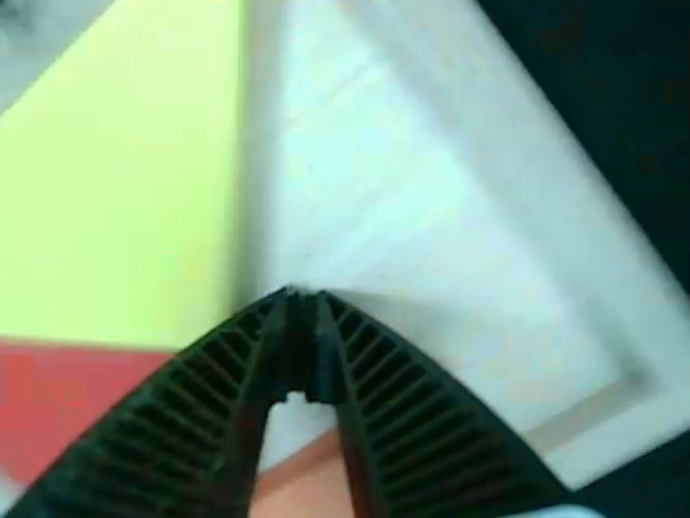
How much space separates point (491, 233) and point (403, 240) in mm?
16

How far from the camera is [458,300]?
137mm

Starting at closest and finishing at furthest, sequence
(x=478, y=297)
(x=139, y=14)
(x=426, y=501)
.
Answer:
(x=426, y=501) → (x=139, y=14) → (x=478, y=297)

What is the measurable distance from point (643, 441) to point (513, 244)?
5.2cm

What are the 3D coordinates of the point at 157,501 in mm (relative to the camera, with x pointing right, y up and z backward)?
(-22, -29, -87)

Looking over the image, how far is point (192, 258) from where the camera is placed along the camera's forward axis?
0.437 feet

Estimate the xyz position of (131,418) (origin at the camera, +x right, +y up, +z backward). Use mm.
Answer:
(-29, -21, -97)

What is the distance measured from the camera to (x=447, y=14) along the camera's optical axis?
11.2 cm

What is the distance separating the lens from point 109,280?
13.5 cm

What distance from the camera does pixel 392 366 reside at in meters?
0.111

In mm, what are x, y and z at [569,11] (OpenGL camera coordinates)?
(36, 40, -113)

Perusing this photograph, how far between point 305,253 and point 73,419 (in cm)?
6.1

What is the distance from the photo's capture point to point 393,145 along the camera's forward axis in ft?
0.405

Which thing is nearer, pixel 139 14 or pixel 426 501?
pixel 426 501

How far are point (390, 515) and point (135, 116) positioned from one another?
0.251 feet

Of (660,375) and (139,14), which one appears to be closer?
(139,14)

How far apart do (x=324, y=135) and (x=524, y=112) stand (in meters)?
0.034

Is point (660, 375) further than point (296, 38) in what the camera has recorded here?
Yes

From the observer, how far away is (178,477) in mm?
90

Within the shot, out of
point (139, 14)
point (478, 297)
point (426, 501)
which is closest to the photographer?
point (426, 501)

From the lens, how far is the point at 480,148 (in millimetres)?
122

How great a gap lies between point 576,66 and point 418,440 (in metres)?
0.067

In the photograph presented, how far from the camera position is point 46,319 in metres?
0.139
